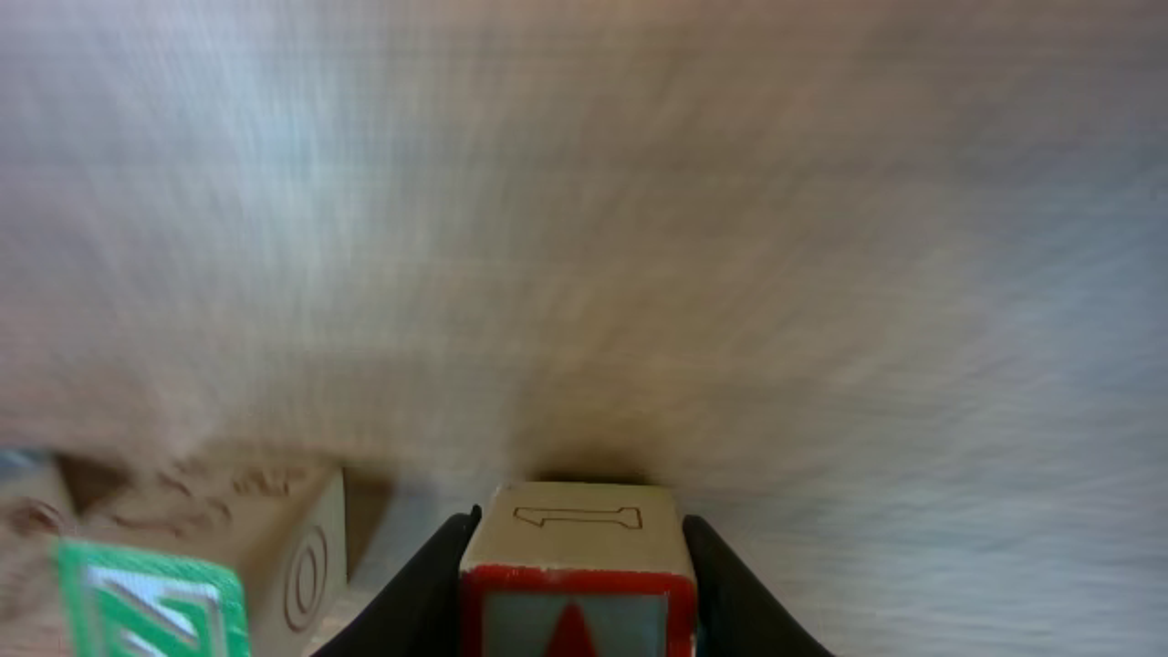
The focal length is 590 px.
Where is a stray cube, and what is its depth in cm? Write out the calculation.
Pixel: (577, 586)
Edges: (460, 569), (692, 569)
Apparent size = 692 - 460 = 232 px
True size ~ 2.9 cm
Depth = focal length * true size / apparent size = 590 * 2.9 / 232 = 7.4 cm
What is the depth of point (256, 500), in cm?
9.8
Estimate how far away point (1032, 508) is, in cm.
9.8
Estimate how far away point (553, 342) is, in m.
0.10
